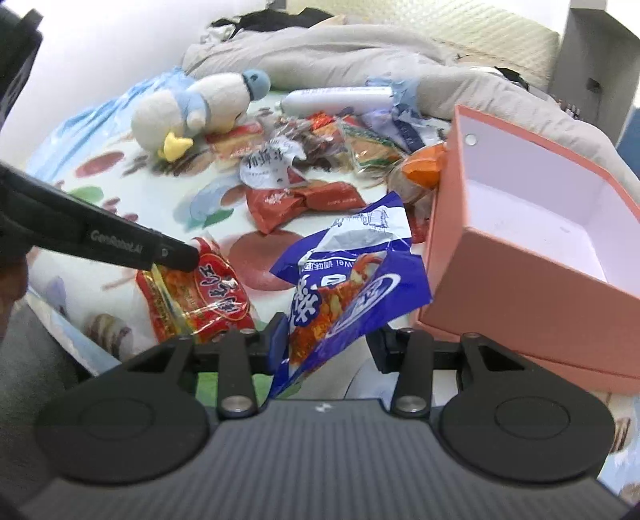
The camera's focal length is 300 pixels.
- does the spot at column 89, row 236 exceed 20 centimeters in distance from the camera
- no
- Which is more close to camera, the spot at column 328, row 285 or the spot at column 308, row 125?
- the spot at column 328, row 285
- Estimate the distance between the camera and the spot at column 310, row 155.
- about 40.6 centimeters
- For this image, determine the depth of the spot at column 442, row 311.
- about 18.9 centimeters
- Could you check if the spot at column 491, row 193 is closer to the camera than 58 centimeters?
- yes
- distance camera the spot at column 559, row 328
- about 15.4 centimeters
